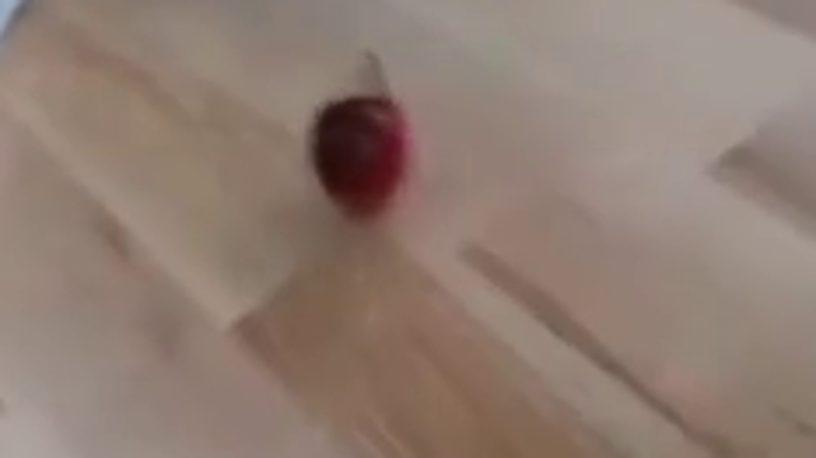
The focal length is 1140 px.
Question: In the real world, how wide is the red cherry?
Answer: 1.9 centimetres

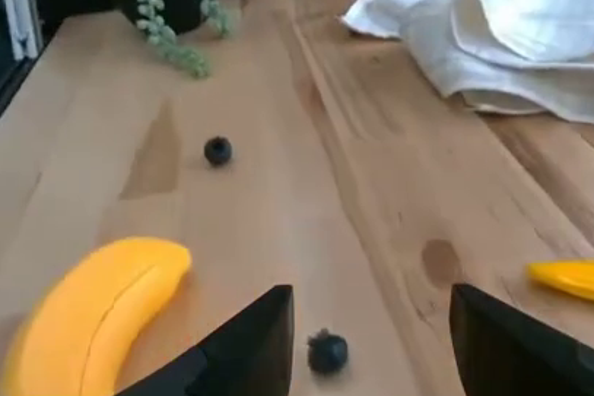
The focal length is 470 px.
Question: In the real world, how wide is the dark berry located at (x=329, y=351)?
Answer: 1.4 centimetres

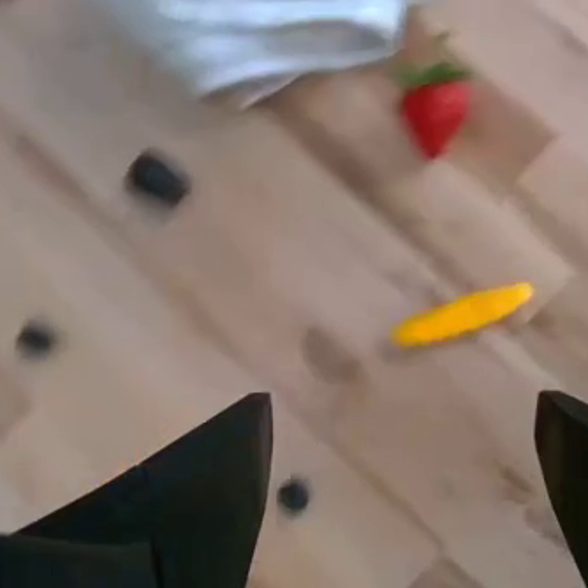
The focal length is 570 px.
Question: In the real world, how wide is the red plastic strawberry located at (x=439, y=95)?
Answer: 3.0 centimetres

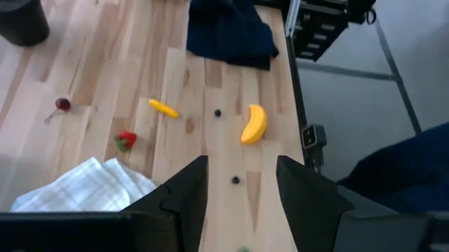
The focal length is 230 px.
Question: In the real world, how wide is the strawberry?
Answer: 3.7 centimetres

